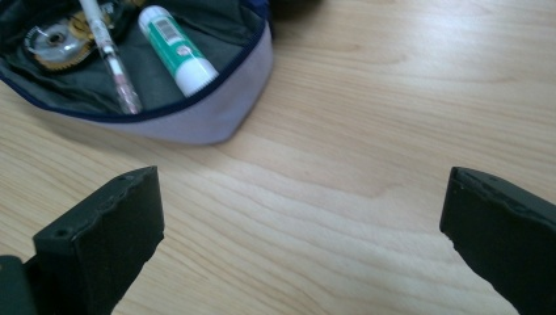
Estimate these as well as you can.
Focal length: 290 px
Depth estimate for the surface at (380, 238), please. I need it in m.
0.145 metres.
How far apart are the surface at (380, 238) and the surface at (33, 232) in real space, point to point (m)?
0.201 metres.
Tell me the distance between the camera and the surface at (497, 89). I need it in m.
0.177 metres.
